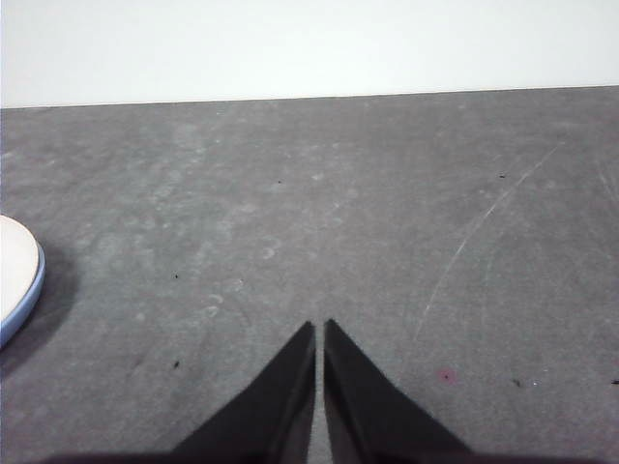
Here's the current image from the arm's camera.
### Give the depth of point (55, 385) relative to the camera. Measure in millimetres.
about 255 millimetres

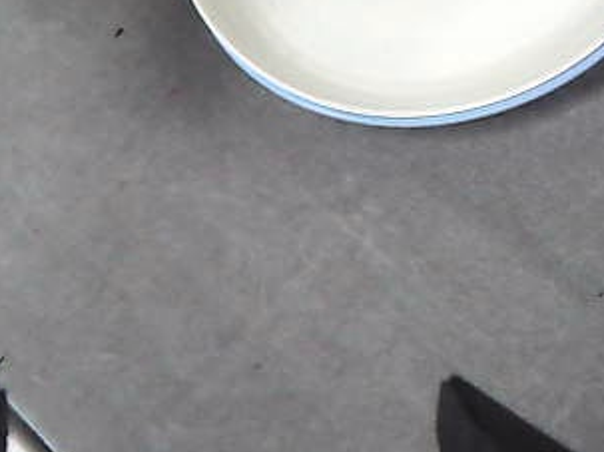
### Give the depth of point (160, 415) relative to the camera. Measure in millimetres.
about 352 millimetres

